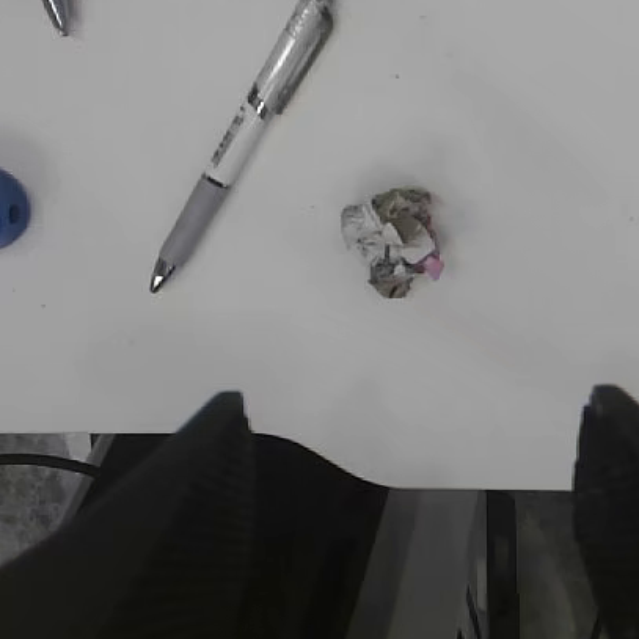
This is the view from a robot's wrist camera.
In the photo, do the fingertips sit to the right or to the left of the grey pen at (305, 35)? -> right
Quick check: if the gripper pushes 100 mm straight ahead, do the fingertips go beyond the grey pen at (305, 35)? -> no
